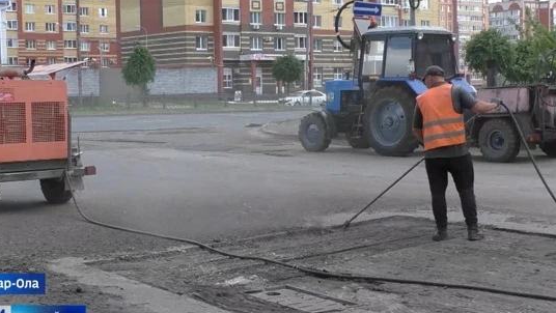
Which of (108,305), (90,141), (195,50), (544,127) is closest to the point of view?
(108,305)

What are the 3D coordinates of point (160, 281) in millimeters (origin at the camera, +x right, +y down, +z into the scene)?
(-1028, 1091, 7376)

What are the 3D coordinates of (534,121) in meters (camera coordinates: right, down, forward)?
(5.16, -0.70, 17.02)

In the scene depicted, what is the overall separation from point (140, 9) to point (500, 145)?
204 feet

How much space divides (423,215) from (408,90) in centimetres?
825

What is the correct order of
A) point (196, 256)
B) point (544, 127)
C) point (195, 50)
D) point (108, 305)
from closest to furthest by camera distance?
point (108, 305) → point (196, 256) → point (544, 127) → point (195, 50)

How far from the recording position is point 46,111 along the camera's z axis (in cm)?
1120

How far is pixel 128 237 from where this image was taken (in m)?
9.44

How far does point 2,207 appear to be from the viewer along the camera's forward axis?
466 inches

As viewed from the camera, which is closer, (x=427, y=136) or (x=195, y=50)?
(x=427, y=136)

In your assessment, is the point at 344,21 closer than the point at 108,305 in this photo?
No

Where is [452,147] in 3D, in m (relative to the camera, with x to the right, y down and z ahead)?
(1.82, -0.09, 8.81)

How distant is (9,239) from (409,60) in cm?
1134

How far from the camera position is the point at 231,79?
75780mm

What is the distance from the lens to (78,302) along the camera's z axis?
21.8ft

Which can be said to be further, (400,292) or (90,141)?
(90,141)

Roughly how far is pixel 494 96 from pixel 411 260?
33.7 ft

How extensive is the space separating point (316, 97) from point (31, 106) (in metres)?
51.0

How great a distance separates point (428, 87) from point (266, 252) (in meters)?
2.54

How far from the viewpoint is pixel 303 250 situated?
336 inches

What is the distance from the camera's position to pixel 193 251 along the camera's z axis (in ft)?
28.4

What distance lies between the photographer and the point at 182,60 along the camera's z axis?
7264 centimetres

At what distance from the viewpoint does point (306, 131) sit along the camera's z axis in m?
21.1
